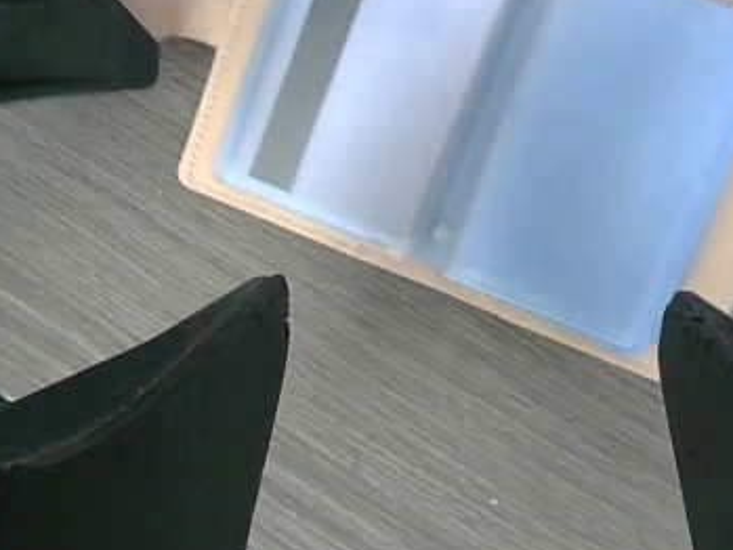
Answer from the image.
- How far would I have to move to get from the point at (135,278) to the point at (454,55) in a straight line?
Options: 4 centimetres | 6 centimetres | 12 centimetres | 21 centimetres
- 12 centimetres
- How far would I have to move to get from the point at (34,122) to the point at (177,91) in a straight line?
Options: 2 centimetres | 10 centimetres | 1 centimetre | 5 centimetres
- 5 centimetres
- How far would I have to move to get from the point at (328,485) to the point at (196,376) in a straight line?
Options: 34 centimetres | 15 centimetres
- 15 centimetres
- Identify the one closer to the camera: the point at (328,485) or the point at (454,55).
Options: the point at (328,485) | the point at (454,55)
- the point at (454,55)
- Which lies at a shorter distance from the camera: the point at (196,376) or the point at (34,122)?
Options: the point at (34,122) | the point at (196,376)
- the point at (196,376)
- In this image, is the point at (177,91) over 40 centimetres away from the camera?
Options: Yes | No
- No
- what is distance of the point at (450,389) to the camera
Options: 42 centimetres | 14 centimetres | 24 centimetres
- 24 centimetres
